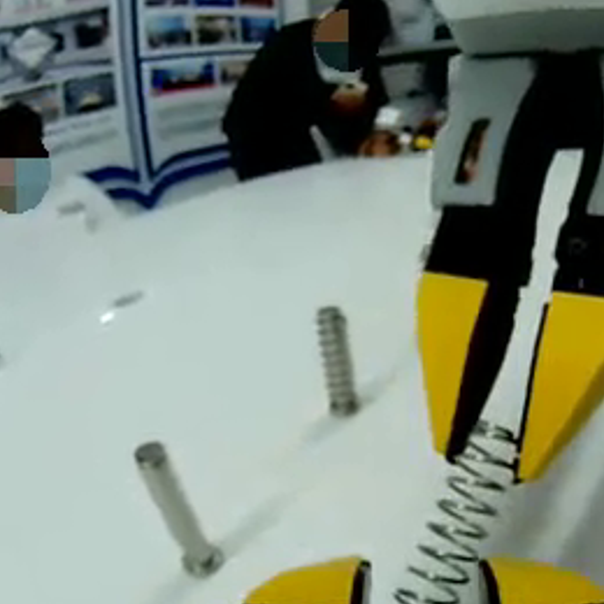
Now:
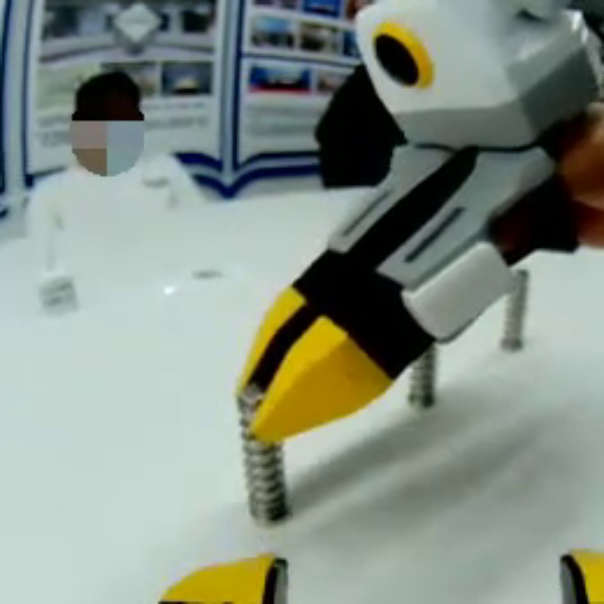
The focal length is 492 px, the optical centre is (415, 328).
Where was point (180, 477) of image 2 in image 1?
[120, 535]
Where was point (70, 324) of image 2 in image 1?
[7, 379]
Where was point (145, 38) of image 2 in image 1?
[42, 62]
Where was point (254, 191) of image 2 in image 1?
[172, 197]
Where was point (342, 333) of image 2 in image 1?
moved
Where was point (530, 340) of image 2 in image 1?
hidden
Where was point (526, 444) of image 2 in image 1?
hidden
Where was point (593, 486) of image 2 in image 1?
hidden
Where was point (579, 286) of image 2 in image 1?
hidden
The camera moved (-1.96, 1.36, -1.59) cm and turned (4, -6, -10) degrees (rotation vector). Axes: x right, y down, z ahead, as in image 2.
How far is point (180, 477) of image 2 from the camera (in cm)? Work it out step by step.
Same point in image 1: (120, 535)
Lens distortion: too large to triangulate
Depth by eye ≈ 19.8 cm
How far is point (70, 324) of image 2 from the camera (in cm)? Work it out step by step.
Same point in image 1: (7, 379)
Lens distortion: too large to triangulate
Depth by eye ≈ 34.9 cm
